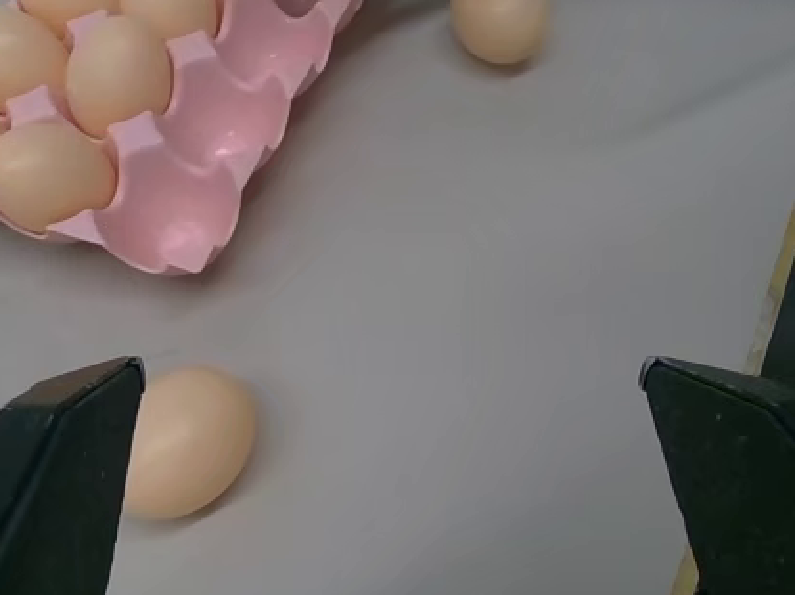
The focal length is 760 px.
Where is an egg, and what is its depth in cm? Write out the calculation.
Location: (194, 439)
Edge pixels: (180, 517), (205, 368)
Span in pixels = √((205 - 180)² + (517 - 368)²) = 151 px
Actual span ≈ 4.3 cm
Distance = focal length × actual span / span in pixels = 760 × 4.3 / 151 = 21.6 cm
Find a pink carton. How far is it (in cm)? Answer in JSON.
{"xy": [190, 161], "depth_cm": 27.5}
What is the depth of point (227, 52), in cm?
29.8
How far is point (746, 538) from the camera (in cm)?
8.0
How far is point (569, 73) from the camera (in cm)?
31.6
